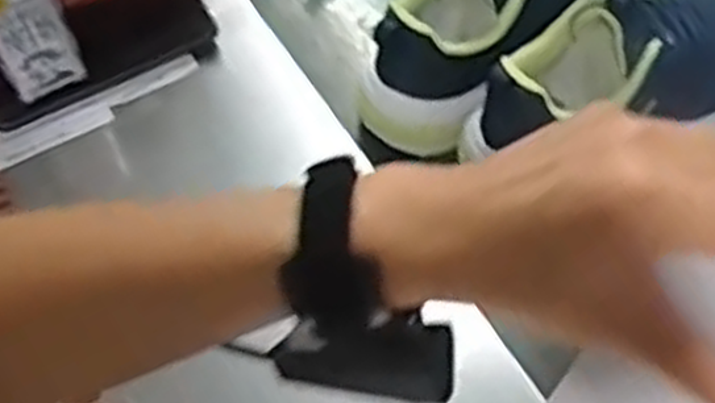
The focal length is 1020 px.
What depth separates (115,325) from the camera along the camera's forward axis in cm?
37.7

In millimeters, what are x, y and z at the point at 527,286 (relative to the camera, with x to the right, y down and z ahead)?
(58, 29, 349)

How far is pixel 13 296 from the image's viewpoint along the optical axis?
0.366 metres

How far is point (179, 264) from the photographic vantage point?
1.198ft

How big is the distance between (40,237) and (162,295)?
0.161 ft

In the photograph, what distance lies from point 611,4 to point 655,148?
0.908ft

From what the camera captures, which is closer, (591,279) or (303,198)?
(591,279)

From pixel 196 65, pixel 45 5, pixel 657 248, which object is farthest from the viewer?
pixel 196 65

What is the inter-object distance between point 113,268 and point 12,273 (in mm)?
36

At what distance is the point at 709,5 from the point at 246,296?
1.431 feet

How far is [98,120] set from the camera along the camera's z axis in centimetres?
69.0

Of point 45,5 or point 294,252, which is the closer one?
point 294,252

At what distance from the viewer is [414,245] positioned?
359mm

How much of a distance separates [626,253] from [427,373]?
11.1 cm

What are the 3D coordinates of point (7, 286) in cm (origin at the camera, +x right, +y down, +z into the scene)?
(-12.6, 3.0, 36.4)

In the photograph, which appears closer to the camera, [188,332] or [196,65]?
[188,332]

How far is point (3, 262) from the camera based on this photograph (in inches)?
14.36

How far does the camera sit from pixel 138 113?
0.687 metres

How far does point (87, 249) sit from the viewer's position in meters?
0.365

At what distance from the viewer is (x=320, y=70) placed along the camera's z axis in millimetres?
741

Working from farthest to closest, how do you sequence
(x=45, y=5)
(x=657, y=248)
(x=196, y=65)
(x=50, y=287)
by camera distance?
(x=196, y=65), (x=45, y=5), (x=50, y=287), (x=657, y=248)

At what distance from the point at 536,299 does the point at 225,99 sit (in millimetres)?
411

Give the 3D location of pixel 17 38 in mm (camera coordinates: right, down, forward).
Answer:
(-212, -101, 634)
